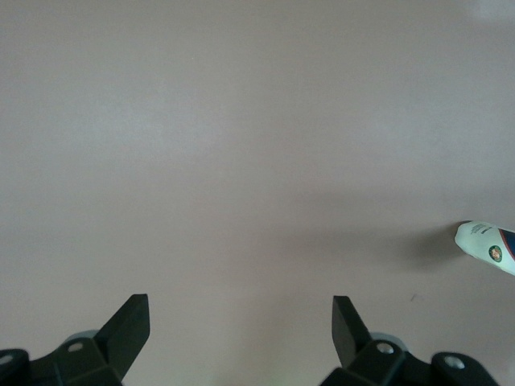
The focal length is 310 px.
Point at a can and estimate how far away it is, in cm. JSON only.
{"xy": [488, 248], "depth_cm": 56.4}
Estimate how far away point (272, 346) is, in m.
0.69
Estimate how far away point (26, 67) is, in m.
0.59
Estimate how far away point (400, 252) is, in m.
0.67
